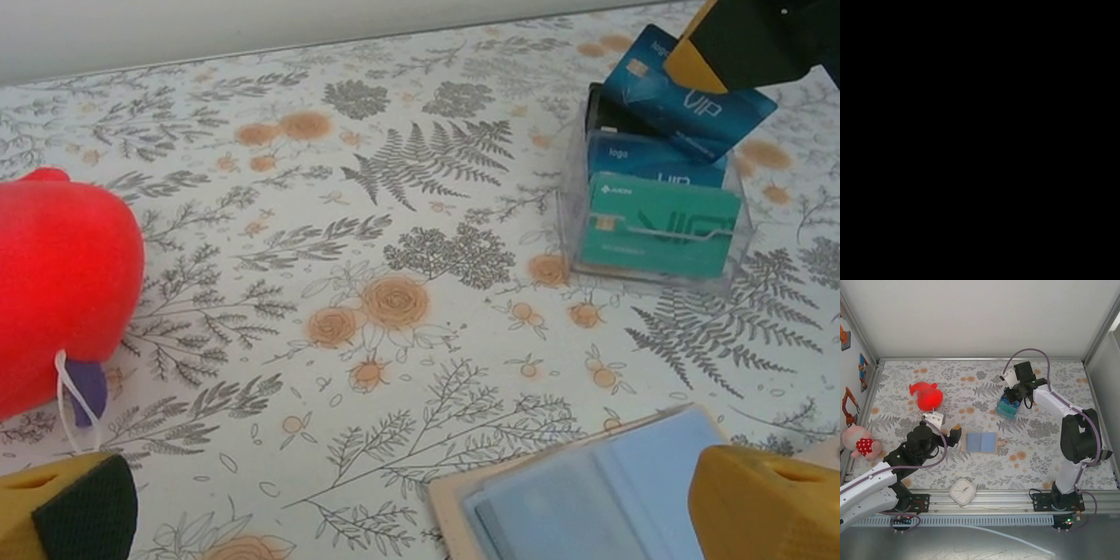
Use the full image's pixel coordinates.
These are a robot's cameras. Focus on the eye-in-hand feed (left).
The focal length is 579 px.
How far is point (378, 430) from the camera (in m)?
0.295
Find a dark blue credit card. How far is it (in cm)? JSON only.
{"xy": [691, 101], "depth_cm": 33.8}
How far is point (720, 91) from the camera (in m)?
0.301
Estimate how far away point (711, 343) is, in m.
0.346
